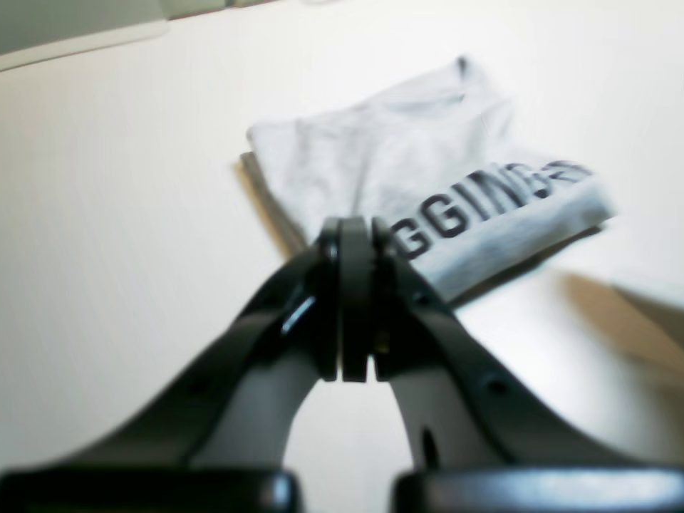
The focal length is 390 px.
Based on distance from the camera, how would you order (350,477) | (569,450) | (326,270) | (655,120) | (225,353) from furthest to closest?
(655,120)
(350,477)
(326,270)
(225,353)
(569,450)

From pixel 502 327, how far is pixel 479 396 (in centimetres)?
19.1

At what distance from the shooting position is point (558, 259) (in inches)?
10.09

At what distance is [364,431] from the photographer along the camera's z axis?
0.665 ft

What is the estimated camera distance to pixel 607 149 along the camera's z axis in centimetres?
30.6

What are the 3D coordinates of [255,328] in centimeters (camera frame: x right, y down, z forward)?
(-1.7, 1.5, 7.8)

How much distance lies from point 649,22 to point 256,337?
0.55 meters

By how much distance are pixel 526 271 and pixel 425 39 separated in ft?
0.93

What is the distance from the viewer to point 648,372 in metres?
0.21

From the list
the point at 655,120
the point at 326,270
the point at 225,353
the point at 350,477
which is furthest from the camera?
the point at 655,120

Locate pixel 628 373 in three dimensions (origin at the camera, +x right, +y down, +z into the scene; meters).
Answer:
(0.161, 0.066, 0.212)

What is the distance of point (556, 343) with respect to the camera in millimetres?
226

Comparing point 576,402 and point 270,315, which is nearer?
point 270,315

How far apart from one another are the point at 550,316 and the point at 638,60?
1.020 ft

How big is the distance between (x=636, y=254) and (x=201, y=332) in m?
0.29

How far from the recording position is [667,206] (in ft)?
0.89

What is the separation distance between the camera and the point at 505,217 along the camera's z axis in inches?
9.38

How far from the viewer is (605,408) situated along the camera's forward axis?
203mm

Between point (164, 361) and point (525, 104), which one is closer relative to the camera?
point (164, 361)

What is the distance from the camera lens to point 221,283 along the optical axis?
0.841 ft

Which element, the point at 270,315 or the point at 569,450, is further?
the point at 270,315

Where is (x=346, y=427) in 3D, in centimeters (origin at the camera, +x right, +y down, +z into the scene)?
(0.3, 9.1, 20.5)

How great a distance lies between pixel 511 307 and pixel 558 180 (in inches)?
3.52
